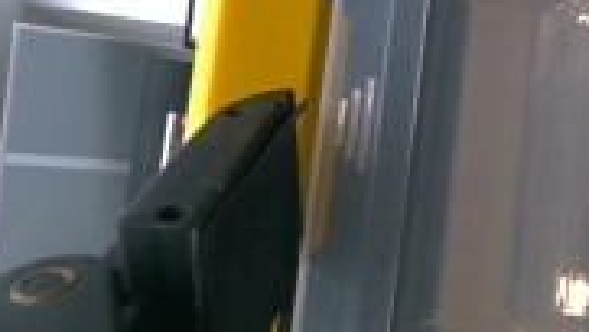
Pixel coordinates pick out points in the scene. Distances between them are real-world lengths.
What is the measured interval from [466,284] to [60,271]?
6.9 centimetres

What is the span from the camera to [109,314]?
2.65 inches

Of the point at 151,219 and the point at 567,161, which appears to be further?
the point at 567,161

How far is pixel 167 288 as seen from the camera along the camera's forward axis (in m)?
0.071

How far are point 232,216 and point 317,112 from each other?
0.038 m

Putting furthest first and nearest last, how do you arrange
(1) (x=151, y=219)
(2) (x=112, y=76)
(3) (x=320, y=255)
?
(2) (x=112, y=76)
(3) (x=320, y=255)
(1) (x=151, y=219)

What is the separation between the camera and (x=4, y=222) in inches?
79.30

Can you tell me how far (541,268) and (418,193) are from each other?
0.025 meters

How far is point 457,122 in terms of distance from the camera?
0.119m

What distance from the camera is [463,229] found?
0.119m

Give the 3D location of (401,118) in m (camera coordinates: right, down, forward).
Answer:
(0.016, -0.007, 0.106)

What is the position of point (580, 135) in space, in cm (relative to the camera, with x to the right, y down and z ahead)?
(5.1, -0.5, 11.9)

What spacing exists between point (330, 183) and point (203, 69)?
0.026 m

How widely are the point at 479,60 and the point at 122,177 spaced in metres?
1.913

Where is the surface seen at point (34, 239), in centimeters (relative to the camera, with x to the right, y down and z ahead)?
(-65.3, 18.2, 202.5)

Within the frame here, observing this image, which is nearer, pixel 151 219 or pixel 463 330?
pixel 151 219

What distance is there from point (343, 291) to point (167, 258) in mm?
41

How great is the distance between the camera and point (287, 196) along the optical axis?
87 millimetres

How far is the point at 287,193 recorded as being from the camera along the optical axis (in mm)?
87

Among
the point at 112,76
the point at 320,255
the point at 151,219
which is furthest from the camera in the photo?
the point at 112,76

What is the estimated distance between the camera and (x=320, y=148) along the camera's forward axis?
0.108 m

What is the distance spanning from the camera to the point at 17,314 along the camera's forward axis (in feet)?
0.225
